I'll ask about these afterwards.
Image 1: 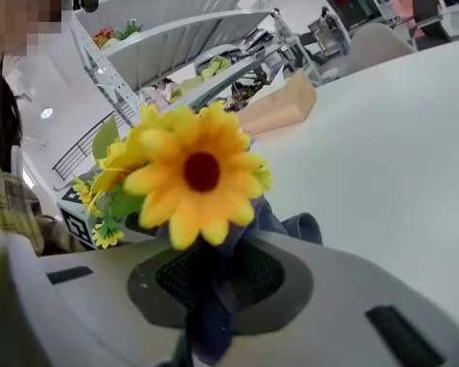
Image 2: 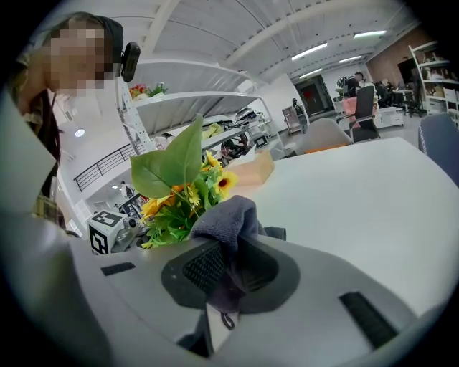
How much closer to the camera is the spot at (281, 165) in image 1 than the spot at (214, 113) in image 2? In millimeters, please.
1240
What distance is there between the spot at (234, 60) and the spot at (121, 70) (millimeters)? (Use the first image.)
735
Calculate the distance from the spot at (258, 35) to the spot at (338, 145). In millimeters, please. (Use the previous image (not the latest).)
1593
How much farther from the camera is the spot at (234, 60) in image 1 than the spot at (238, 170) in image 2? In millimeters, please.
397
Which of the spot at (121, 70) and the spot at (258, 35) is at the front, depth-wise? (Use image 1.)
spot at (121, 70)
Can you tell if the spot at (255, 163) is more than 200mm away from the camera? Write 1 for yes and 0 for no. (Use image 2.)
1
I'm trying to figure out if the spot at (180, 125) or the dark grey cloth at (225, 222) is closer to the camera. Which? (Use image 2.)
dark grey cloth at (225, 222)
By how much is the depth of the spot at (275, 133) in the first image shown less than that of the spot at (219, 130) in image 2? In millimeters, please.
579
